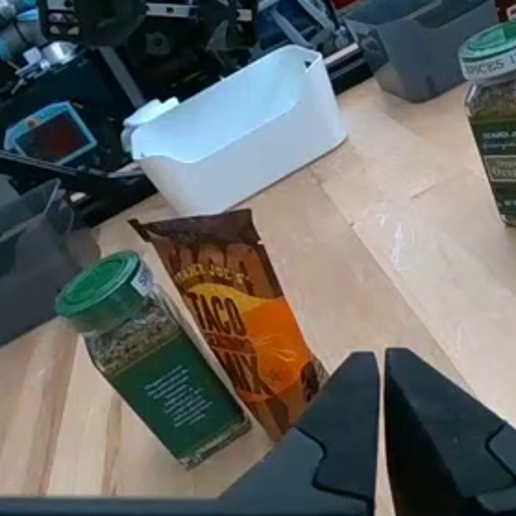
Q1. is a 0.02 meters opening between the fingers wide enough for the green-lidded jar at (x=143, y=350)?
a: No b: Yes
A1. a: No

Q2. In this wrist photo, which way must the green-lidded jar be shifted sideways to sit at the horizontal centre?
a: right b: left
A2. a: right

